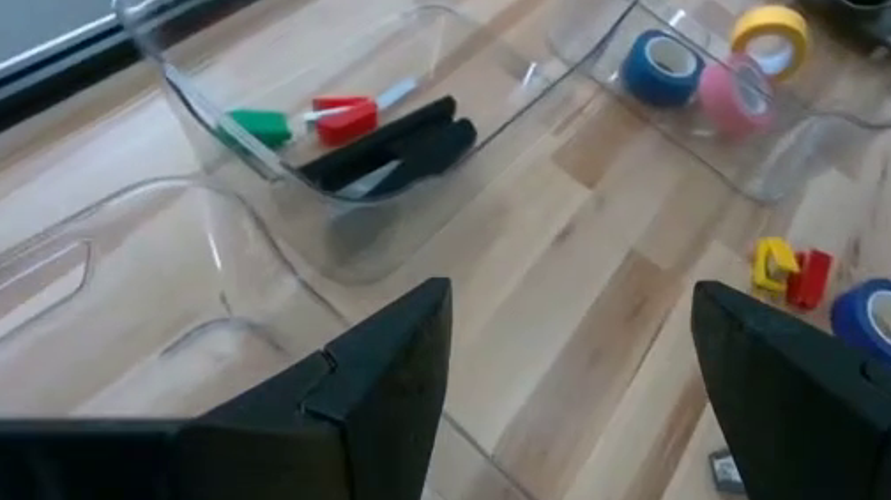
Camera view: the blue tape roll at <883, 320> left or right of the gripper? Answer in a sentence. Horizontally, the blue tape roll at <883, 320> is offset from the gripper to the right.
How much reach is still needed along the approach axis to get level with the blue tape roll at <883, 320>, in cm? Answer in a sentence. To be level with the blue tape roll at <883, 320>, the gripper must still advance 25cm.
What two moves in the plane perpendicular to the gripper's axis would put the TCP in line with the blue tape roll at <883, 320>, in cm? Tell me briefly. Go 24cm right and 14cm down.
